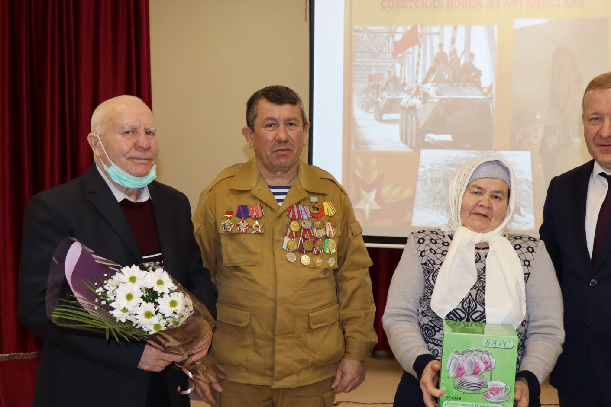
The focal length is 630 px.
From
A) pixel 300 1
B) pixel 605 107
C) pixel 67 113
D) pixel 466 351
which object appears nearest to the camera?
pixel 466 351

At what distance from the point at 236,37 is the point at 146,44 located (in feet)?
4.60

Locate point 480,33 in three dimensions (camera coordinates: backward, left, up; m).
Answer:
(-4.06, -1.13, 1.10)

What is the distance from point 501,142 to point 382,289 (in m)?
1.48

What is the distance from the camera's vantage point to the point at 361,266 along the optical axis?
7.79 feet

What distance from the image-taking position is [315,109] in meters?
4.34

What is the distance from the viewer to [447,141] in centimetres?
418

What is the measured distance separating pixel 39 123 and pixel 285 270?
2.09m

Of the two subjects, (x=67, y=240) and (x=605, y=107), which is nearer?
(x=67, y=240)

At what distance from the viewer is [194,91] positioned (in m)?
5.10

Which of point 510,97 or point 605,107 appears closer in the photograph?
point 605,107

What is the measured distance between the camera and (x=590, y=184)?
2.13 metres

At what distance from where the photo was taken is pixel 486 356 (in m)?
1.55

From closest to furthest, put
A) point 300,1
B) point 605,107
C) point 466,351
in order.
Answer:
point 466,351
point 605,107
point 300,1

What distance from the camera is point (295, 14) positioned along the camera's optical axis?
487cm

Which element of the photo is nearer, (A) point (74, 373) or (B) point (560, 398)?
(A) point (74, 373)

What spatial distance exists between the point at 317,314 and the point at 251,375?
1.03 feet

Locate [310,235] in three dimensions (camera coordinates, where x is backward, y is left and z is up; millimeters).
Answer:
(-2240, -18, -117)

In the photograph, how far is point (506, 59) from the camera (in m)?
4.03

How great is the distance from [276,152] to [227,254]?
1.32ft

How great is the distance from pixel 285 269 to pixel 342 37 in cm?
248

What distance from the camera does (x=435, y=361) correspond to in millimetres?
1675

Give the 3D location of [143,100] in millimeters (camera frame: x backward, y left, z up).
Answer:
(-3626, 917, 587)
